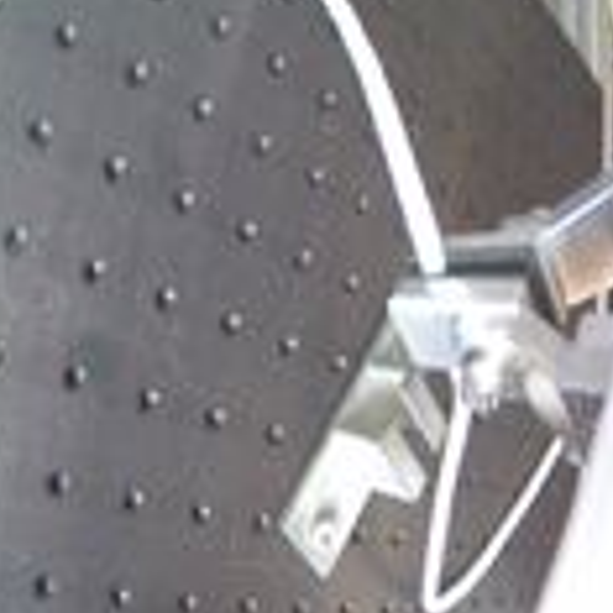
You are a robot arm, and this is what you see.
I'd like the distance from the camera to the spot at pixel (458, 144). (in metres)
About 0.264 metres.
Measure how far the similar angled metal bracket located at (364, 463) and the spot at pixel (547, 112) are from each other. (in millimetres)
About 223 millimetres.
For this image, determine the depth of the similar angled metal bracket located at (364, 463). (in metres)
About 0.210 metres.
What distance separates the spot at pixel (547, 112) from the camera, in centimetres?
About 32.4 centimetres.
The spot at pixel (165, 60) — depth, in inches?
About 6.8 inches.
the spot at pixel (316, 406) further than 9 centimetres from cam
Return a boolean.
True
